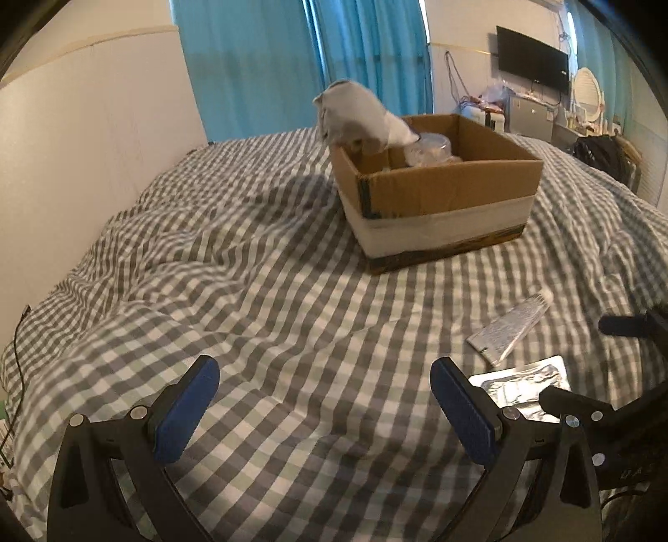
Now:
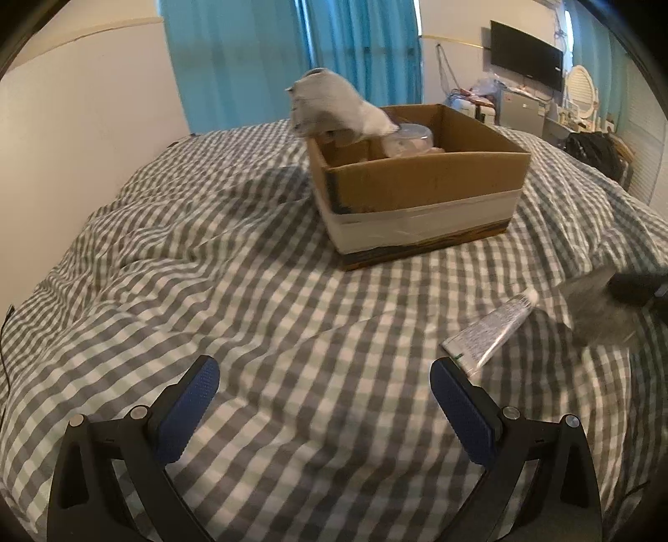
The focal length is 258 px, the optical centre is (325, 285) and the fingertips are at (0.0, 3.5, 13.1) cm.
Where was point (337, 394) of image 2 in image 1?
[373, 388]
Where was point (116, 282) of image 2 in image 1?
[144, 284]
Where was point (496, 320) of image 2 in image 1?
[514, 317]
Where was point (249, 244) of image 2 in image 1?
[279, 248]
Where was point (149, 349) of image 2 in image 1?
[184, 347]
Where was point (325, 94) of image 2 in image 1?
[351, 104]
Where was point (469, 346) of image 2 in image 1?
[491, 340]
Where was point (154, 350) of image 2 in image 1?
[189, 348]
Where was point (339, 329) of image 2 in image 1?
[371, 328]
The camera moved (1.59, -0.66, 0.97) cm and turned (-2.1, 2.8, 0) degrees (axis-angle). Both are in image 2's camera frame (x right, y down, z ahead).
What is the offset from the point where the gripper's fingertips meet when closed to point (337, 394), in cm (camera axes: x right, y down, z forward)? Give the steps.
Match in image 1: (373, 388)
Lens distortion: too large to triangulate
Depth by eye ≈ 15.2 cm
Right of the camera ≈ 0.8 cm
Down from the camera ≈ 6.9 cm
From the fingertips = (right, down, depth) − fingertips = (0.8, 6.9, 15.2) − (0.0, 3.5, 13.1) = (0.8, 3.4, 2.1) cm
Between the fingers? no
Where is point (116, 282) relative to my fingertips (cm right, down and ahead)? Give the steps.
Match in image 1: (144, 284)
Lens distortion: too large to triangulate
Depth by eye ≈ 19.2 cm
Right of the camera ≈ -20.5 cm
Down from the camera ≈ -0.3 cm
From the fingertips = (right, down, depth) − fingertips = (-20.5, -0.3, 19.2) − (0.0, 3.5, 13.1) = (-20.5, -3.8, 6.1) cm
Between the fingers? no
